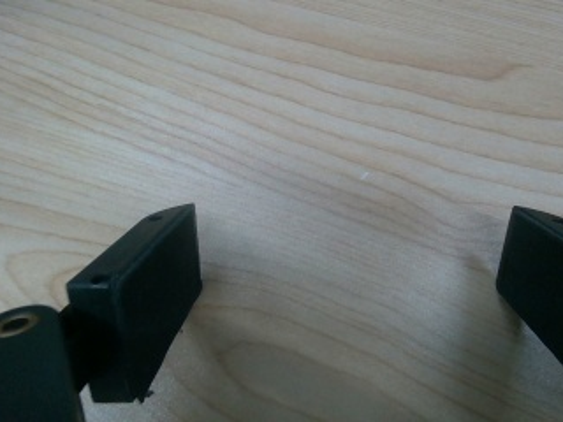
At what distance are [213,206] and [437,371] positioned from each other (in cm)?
7.5

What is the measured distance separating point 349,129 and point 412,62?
0.040 m

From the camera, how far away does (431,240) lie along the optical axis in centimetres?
10.6

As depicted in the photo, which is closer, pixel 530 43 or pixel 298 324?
pixel 298 324

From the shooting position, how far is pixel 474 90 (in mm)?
130

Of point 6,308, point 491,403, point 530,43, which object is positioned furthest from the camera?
point 530,43

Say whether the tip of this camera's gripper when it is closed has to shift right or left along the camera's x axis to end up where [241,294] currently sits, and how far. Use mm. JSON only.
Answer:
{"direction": "left", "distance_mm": 28}

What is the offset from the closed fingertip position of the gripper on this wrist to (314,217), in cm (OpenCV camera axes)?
(-0.8, -0.5, 0.1)

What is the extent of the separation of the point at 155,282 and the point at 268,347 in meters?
0.038

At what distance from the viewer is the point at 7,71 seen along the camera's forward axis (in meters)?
0.149

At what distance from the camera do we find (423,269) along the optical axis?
102 millimetres

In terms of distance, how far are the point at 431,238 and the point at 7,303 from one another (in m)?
0.118

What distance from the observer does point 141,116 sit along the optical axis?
0.441 ft

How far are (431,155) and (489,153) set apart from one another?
1.9 centimetres

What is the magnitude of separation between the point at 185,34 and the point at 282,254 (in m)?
0.100

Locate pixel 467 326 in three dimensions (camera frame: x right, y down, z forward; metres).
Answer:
(0.048, 0.030, 0.095)

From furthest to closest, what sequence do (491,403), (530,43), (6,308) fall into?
1. (530,43)
2. (6,308)
3. (491,403)

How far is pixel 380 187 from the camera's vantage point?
0.115 meters

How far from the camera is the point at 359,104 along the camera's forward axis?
0.130 metres

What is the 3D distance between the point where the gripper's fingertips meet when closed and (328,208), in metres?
0.008

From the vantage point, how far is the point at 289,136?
0.126 metres

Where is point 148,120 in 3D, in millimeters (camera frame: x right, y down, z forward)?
(-45, -31, 133)

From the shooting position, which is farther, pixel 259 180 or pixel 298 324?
pixel 259 180

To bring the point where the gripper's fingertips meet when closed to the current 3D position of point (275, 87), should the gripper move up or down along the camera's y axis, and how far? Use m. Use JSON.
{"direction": "up", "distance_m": 0.051}

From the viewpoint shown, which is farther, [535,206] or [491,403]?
[535,206]

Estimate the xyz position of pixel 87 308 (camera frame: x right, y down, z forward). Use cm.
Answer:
(-3.1, 1.6, 6.3)

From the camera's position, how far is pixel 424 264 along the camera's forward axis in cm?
10.3
